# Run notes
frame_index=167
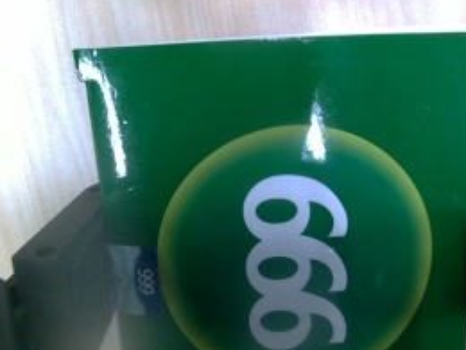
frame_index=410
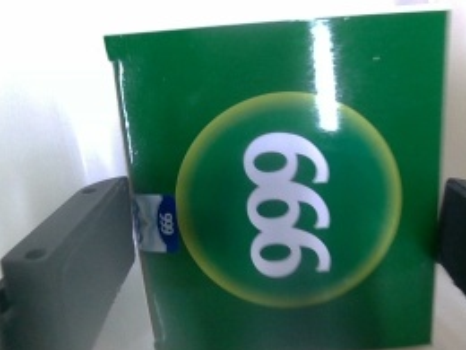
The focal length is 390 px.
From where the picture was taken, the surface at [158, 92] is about 0.08 m away.
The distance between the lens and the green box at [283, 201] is 0.08 m.
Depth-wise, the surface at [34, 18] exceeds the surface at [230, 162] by 0.09 m.
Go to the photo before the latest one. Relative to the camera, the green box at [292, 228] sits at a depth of 0.07 m.
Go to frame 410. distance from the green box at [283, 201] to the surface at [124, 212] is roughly 0.04 m
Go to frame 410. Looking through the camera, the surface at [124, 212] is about 0.09 m away.
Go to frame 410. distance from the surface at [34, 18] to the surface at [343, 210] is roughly 0.15 m
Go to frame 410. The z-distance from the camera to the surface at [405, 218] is 0.08 m.
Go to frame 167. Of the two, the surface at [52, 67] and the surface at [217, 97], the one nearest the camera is the surface at [217, 97].
